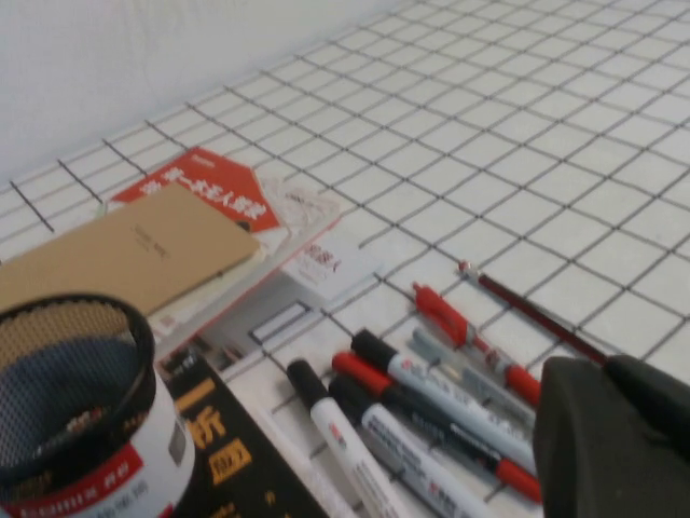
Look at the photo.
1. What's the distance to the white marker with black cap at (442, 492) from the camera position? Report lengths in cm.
30.9 centimetres.
